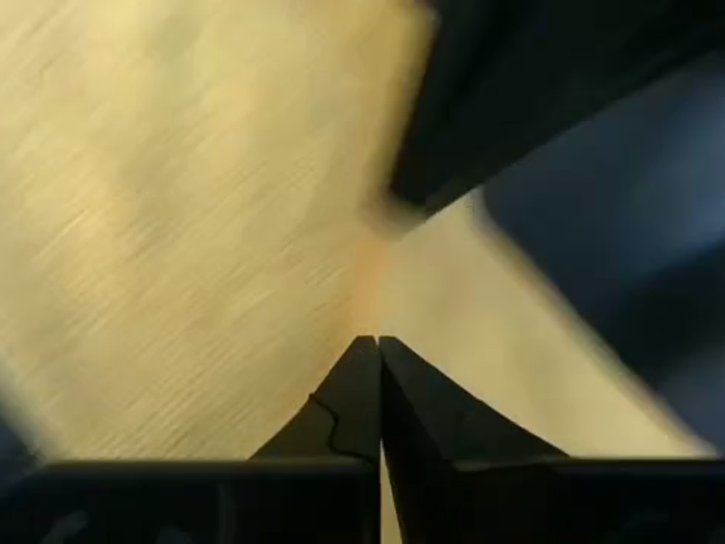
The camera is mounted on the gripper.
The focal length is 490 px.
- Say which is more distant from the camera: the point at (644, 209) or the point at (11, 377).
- My answer is the point at (644, 209).
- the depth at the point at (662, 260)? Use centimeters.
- Depth: 20.4cm.
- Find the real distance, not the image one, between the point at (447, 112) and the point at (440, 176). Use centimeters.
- That's roughly 1.3cm.
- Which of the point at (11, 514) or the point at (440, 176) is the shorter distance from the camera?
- The point at (11, 514), by the look of it.
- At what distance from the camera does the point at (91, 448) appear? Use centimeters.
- Depth: 10.9cm.
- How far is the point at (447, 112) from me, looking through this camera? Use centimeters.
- Around 9.7cm.
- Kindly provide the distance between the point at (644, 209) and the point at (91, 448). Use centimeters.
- Around 21.4cm, point to point.
